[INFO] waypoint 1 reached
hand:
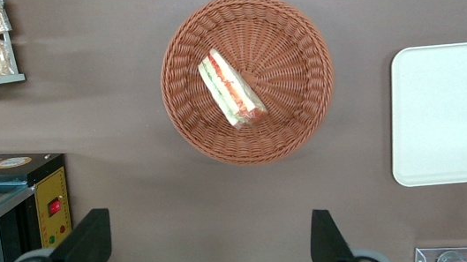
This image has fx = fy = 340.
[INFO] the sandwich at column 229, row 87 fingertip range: 39.0 centimeters.
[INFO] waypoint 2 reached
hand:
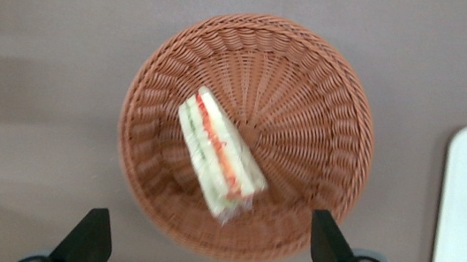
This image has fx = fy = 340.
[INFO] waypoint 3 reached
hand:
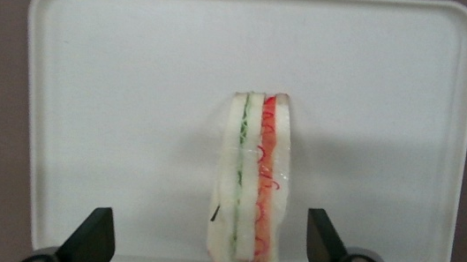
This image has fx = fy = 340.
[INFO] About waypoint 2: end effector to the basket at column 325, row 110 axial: 27.0 centimeters.
